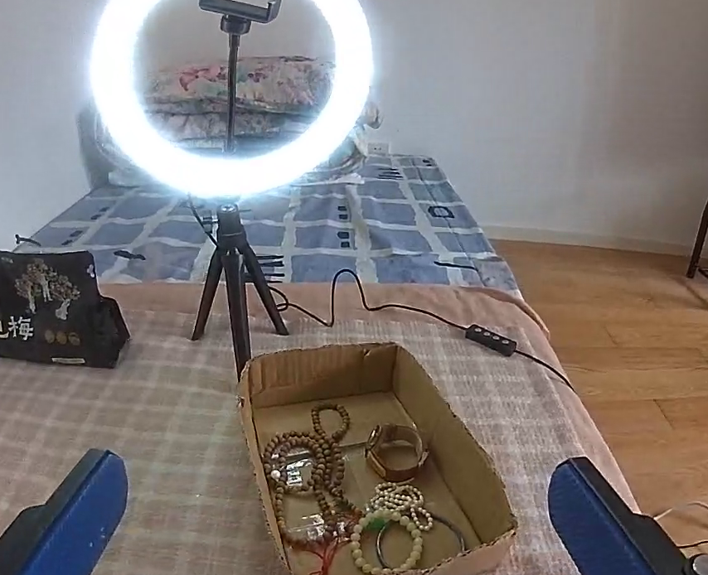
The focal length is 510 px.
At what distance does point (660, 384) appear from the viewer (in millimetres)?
1118

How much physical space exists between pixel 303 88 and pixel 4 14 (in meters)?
0.734

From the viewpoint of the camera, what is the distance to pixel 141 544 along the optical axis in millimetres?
348

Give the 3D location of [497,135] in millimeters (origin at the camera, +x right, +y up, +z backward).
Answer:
(524, 556, -1756)

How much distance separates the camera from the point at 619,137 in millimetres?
1735

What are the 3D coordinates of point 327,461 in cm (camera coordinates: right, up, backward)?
(-2.3, -15.5, -43.8)

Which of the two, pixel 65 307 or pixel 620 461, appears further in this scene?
pixel 620 461

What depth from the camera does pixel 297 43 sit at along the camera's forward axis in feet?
5.094

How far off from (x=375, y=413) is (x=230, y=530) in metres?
0.196

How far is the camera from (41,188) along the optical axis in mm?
1016

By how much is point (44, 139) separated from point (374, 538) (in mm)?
1125

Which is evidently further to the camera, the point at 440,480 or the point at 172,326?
the point at 172,326

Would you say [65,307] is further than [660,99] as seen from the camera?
No

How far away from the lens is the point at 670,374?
1.163 meters

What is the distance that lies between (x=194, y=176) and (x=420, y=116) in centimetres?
140.4

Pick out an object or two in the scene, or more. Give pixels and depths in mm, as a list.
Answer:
- beads (322, 459): 435 mm
- cardboard box (483, 459): 382 mm

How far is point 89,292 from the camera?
521 mm

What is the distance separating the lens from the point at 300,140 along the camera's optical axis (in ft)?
1.555
